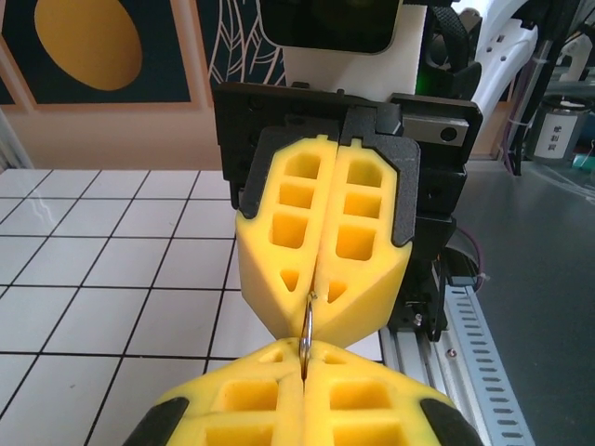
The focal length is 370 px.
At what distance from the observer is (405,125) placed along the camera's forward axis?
0.140 metres

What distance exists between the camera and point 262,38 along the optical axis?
0.624 meters

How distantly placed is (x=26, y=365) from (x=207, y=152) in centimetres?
48.1

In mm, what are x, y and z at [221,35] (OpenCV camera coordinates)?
(-127, -324, 625)

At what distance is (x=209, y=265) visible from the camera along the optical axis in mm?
528

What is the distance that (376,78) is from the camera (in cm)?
13.8

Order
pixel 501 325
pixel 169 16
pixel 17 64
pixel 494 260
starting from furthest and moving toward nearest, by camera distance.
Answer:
1. pixel 17 64
2. pixel 169 16
3. pixel 494 260
4. pixel 501 325

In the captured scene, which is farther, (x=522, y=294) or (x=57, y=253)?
(x=57, y=253)

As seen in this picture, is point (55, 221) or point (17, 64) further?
point (17, 64)

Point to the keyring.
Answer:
(306, 325)

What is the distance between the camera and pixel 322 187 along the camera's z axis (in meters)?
0.111

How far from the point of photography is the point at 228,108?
141 millimetres

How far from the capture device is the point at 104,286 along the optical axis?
0.502m

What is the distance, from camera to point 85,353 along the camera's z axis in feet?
1.398

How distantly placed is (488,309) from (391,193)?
16.80 inches

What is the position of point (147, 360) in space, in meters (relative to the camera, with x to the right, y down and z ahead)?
(-0.170, 0.155, 0.418)

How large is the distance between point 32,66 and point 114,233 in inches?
14.74

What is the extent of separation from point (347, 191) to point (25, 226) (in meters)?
0.673
